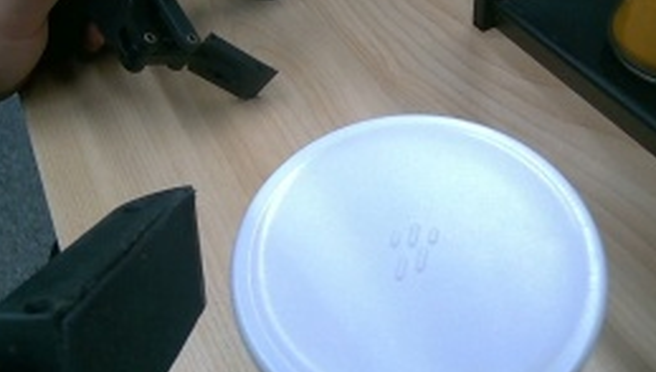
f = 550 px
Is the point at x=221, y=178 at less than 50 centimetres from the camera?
Yes.
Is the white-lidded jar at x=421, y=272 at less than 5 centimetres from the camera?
No.
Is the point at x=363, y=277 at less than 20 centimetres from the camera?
Yes.
